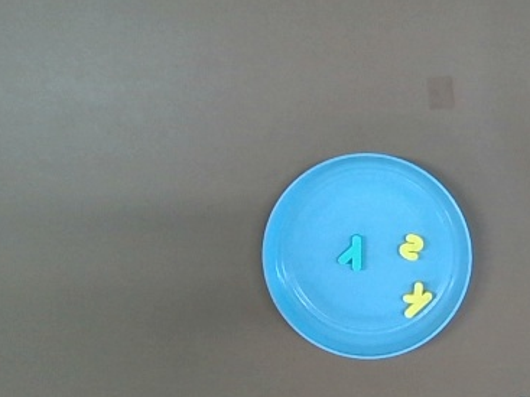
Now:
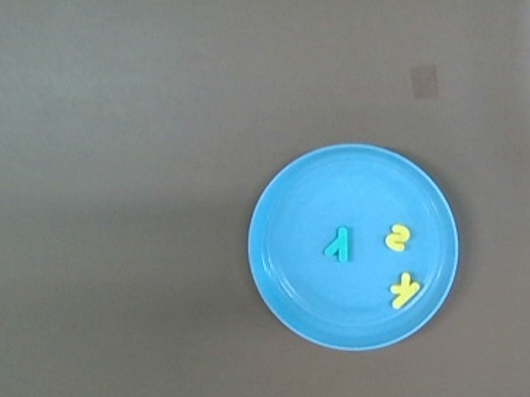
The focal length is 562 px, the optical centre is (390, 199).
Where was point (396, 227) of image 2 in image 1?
[410, 236]
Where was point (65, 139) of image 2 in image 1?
[83, 143]
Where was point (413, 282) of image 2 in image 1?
[426, 291]
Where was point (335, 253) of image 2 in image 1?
[349, 261]
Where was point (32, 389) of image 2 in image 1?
[43, 391]
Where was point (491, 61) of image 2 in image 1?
[507, 73]
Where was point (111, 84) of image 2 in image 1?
[130, 90]
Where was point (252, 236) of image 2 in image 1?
[266, 242]
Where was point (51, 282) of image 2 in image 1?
[65, 285]
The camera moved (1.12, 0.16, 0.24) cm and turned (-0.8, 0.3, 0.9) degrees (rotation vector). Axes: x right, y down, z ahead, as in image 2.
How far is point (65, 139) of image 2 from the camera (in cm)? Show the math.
In image 1: (83, 143)
Lens distortion: small
Without the rotation = (83, 143) rotated by (0.8, -0.3, -0.9) degrees = (78, 140)
Parallax in x = 78 - 65 = 13 px
Pixels from centre = 78 - 390 = -312 px
Depth = (focal length × move right - pixels from centre × move ahead) / parallax = (562 × 1.12 - (-312) × 0.24) / 13 = (629.44 - (-74.88)) / 13 = 704.32 / 13 = 54.2 cm
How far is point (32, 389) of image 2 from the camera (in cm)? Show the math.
In image 1: (43, 391)
Lens distortion: small
Without the rotation = (43, 391) rotated by (0.8, -0.3, -0.9) degrees = (44, 388)
Parallax in x = 44 - 32 = 12 px
Pixels from centre = 44 - 390 = -346 px
Depth = (focal length × move right - pixels from centre × move ahead) / parallax = (562 × 1.12 - (-346) × 0.24) / 12 = (629.44 - (-83.04)) / 12 = 712.48 / 12 = 59.4 cm
